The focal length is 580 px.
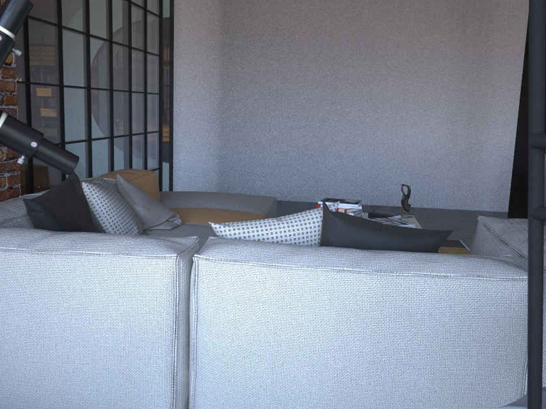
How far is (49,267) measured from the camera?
182cm

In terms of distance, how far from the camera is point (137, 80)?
5240 millimetres

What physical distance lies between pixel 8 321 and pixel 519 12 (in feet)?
20.5

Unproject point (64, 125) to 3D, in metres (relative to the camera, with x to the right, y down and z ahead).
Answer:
(-1.38, -0.53, 3.87)

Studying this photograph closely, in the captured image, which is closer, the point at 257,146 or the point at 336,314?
the point at 336,314

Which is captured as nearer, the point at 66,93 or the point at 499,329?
the point at 499,329

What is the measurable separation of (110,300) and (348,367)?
748 mm

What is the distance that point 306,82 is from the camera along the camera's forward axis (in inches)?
265

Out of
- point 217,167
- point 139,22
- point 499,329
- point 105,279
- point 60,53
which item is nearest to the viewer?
point 499,329

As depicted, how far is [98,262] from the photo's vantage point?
1.81 meters

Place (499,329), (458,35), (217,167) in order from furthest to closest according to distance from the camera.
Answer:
1. (217,167)
2. (458,35)
3. (499,329)

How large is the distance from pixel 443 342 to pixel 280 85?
5399 millimetres

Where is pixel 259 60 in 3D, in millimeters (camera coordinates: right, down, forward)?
(-152, -1663, 6754)

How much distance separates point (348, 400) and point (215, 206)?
8.72ft

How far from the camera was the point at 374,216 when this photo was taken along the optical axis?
12.6 ft

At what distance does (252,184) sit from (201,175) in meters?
0.63

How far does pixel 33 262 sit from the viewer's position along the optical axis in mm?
1826

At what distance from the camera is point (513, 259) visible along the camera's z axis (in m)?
1.87

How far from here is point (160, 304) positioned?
1796mm

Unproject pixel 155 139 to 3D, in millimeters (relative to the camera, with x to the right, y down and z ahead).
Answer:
(-1176, -653, 5824)

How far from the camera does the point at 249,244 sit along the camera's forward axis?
185 centimetres

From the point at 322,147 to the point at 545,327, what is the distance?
5222 millimetres

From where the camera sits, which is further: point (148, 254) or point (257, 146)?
point (257, 146)
